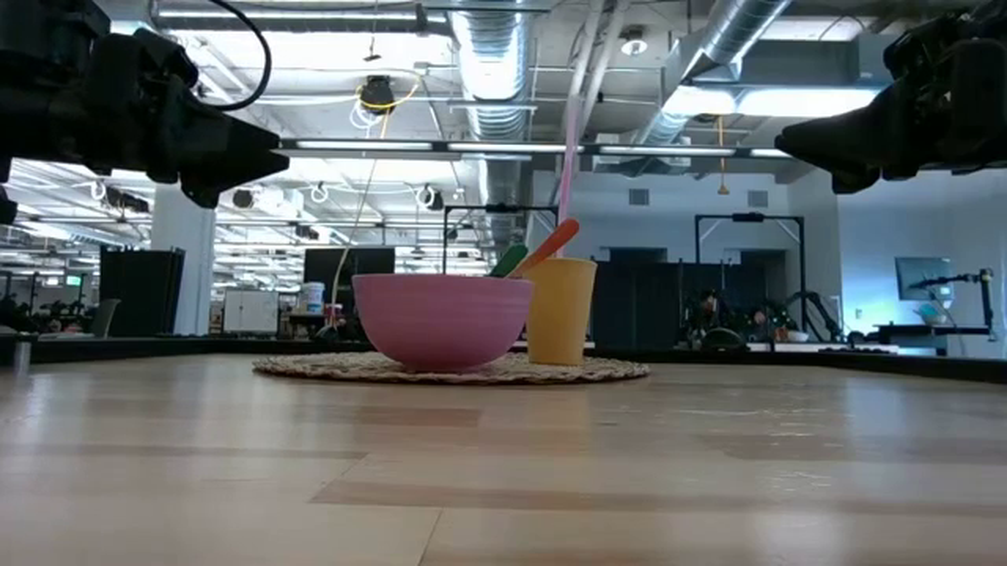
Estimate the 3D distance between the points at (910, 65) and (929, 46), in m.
0.025
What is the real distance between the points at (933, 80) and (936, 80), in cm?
0.2
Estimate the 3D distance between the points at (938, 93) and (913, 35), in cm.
5.2
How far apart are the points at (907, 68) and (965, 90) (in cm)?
11.3
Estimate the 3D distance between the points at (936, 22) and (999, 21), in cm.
3.5
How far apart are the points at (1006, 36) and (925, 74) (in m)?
0.068
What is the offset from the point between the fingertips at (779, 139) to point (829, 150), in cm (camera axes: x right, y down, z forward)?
2.4, 1.6, -2.7
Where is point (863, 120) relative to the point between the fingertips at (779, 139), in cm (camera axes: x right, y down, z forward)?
4.4, -0.5, -3.4
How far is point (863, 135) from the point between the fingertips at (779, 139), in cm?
5.6
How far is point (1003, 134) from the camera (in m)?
0.360
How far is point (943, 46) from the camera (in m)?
0.366
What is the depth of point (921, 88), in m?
0.394
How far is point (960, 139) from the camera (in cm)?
31.1
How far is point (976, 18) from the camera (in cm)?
35.0
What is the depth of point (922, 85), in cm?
39.1
